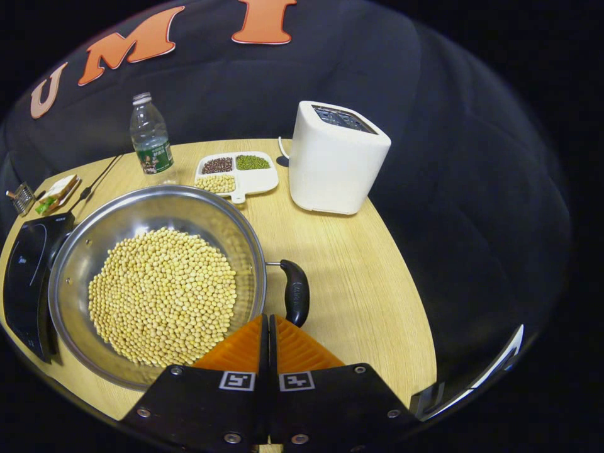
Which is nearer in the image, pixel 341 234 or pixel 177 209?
pixel 177 209

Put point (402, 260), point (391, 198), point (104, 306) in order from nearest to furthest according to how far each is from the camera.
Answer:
point (104, 306)
point (402, 260)
point (391, 198)

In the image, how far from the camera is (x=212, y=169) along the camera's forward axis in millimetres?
368

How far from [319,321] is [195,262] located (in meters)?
0.170

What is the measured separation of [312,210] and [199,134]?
1.588 feet

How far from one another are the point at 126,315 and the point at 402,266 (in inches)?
15.35

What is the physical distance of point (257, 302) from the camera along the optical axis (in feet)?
0.488

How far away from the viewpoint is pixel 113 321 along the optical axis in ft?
0.425

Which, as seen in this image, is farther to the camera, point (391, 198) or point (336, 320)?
point (391, 198)

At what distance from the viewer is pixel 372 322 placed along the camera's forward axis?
0.219 meters

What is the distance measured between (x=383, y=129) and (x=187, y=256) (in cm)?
69.9

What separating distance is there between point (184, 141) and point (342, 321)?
676 millimetres

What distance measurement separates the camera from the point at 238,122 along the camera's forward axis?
1.711 feet

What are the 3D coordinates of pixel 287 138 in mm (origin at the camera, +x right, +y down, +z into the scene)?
(-38, -331, 607)

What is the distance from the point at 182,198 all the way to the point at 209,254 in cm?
8.9

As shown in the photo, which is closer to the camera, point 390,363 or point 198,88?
point 390,363

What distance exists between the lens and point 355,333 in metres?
0.206

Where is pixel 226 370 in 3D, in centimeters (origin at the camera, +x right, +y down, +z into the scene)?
(-3.0, 7.4, 6.4)

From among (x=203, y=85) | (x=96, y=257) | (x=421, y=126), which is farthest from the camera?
(x=421, y=126)

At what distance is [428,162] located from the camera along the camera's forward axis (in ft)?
1.803

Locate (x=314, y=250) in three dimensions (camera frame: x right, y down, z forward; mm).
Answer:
(18, 38, 281)

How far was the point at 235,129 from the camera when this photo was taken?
0.537 meters

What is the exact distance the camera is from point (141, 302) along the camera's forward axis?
162 millimetres
